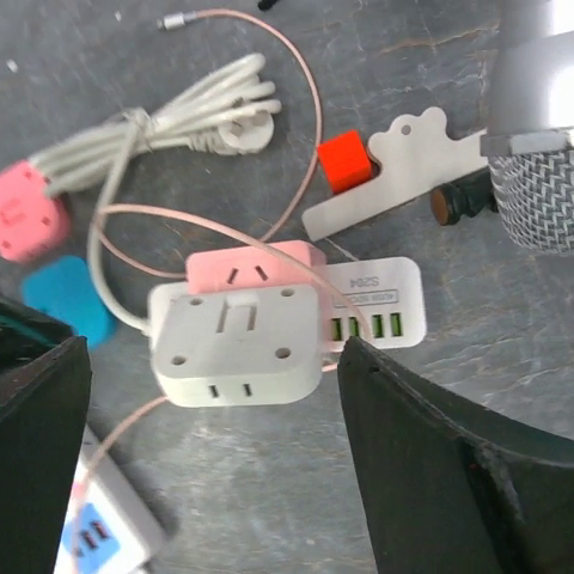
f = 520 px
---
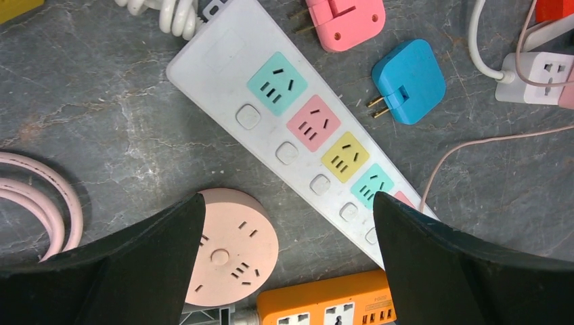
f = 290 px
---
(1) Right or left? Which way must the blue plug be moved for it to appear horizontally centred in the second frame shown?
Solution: left
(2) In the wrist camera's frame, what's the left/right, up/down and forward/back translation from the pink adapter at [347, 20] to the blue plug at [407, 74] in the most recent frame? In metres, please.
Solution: right by 0.058, then down by 0.033, then forward by 0.030
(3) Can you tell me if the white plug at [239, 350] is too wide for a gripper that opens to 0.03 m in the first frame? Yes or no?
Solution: yes
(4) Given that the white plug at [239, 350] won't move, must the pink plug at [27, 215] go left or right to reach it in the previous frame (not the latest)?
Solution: right
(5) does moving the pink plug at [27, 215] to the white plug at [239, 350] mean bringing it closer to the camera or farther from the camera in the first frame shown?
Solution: closer
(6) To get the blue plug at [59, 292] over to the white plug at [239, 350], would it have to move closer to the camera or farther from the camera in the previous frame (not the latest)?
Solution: closer
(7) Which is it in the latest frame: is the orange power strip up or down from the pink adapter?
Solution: down
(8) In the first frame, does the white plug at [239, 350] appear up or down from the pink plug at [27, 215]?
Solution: down
